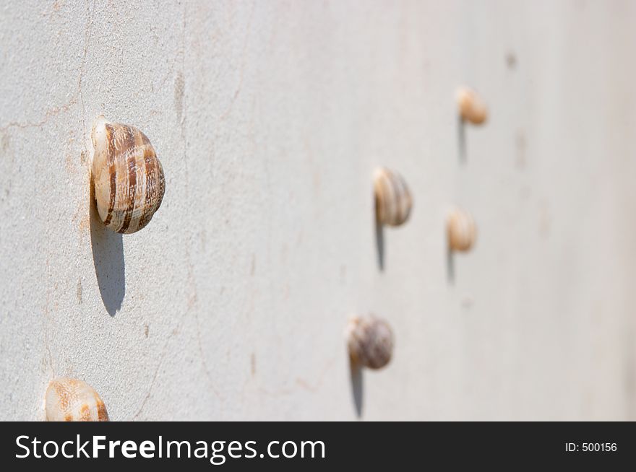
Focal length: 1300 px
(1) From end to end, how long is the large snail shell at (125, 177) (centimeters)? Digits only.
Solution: 2.5
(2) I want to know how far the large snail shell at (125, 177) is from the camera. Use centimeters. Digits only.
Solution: 29.3
